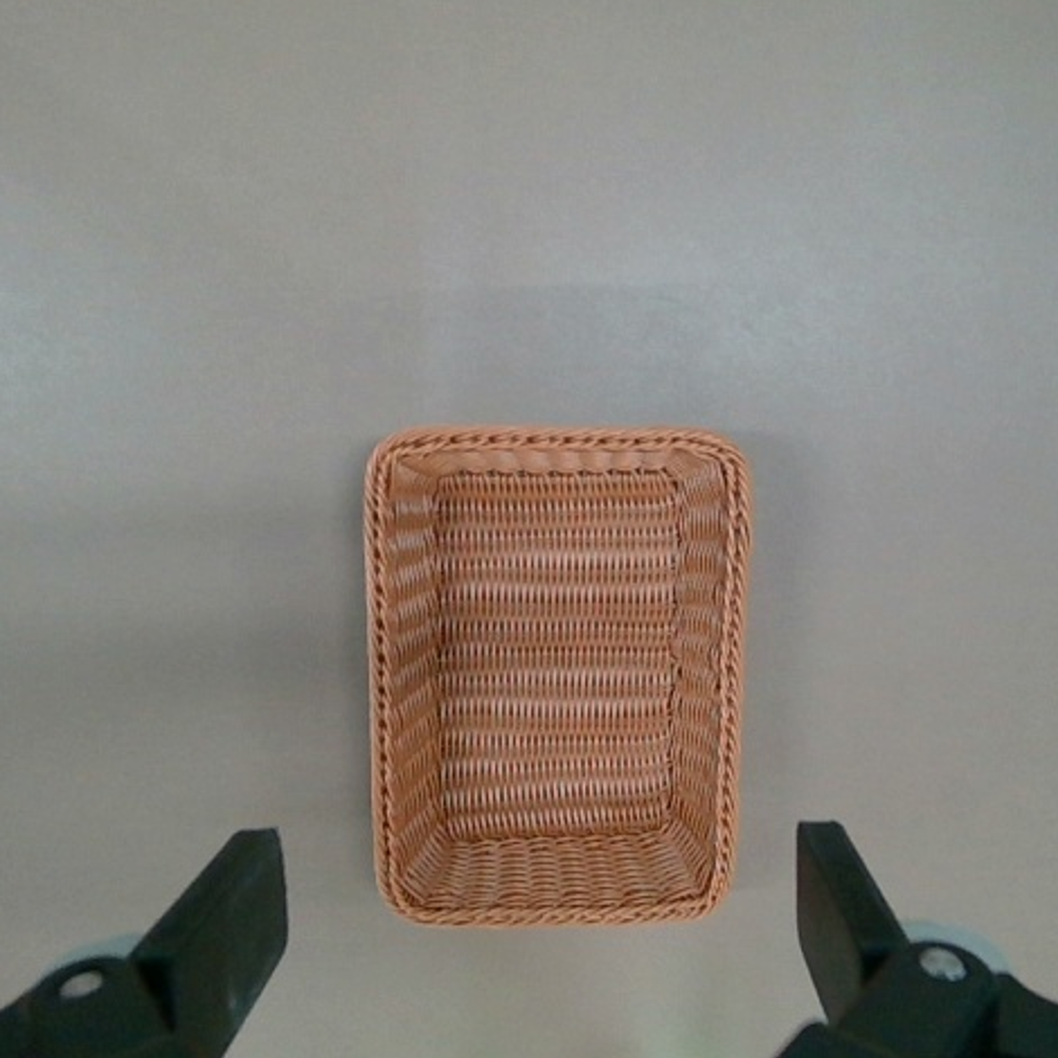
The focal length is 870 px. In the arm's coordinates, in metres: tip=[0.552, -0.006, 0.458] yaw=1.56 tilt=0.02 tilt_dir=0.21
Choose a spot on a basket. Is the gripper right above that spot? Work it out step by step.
Basket: at (557, 570)
Going straight down, the gripper lands at: (574, 520)
Gap right in the picture ~ -0.013 m
Gap up in the picture ~ -0.035 m
Picture right, in the arm's axes = (cos(yaw), sin(yaw)) = (cos(1.56), sin(1.56)) = (0.011, 1.000)
Picture up, in the arm's axes = (-sin(yaw), cos(yaw)) = (-1.000, 0.011)
Move = gap right * picture right + gap up * picture up = -0.013 * (0.011, 1.000) + (-0.035) * (-1.000, 0.011) = (0.035, -0.013) m
Target = tip + move = (0.552, -0.006) + (0.035, -0.013) = (0.587, -0.019) m
Length of the move = sqrt(0.035**2 + (-0.013)**2) = 0.037 m
Lined up (within 0.02 m)? 0.037 >= 0.02, so no
